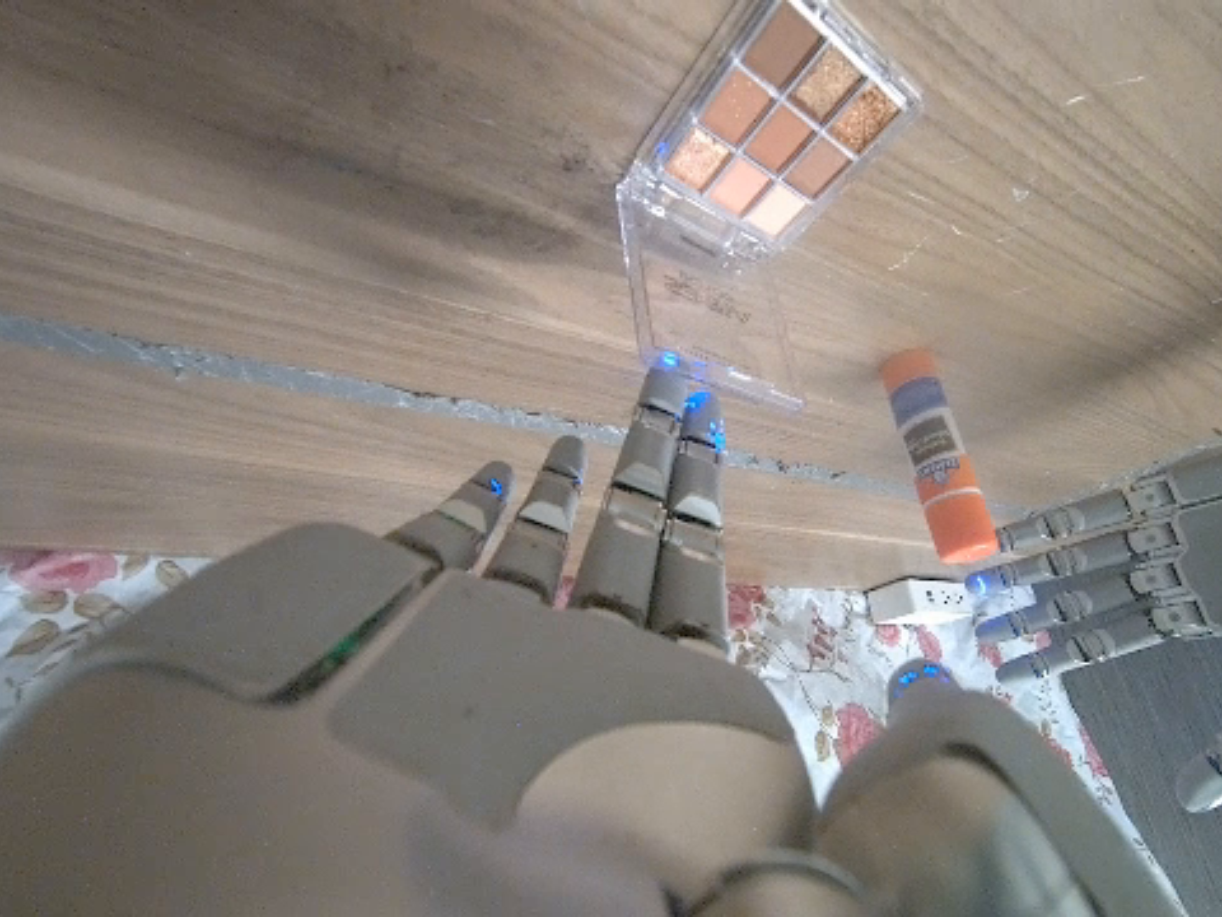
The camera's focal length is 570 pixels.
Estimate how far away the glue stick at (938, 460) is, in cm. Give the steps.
True span ~ 10.7 cm
Endpoints: (902, 351), (972, 562)
Span in pixels = sqrt((972 - 902)**2 + (562 - 351)**2) = 222 px
Distance from the camera = focal length * true span / span in pixels = 570 * 10.7 / 222 = 27.5 cm
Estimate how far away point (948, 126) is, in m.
0.194
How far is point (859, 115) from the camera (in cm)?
18.1
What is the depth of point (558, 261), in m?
0.225
